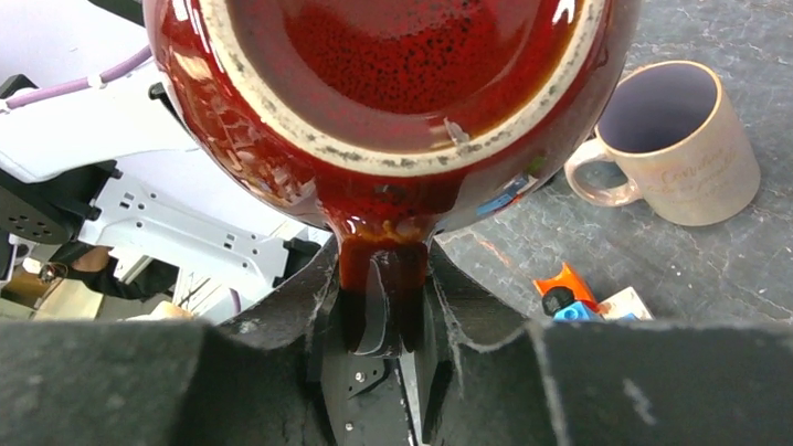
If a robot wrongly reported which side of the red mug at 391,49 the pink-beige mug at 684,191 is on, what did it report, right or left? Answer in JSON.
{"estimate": "left"}
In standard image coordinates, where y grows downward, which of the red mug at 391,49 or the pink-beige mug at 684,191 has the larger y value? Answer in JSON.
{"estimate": "the pink-beige mug"}
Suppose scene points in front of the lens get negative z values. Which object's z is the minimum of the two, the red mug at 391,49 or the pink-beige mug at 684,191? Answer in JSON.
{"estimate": "the pink-beige mug"}
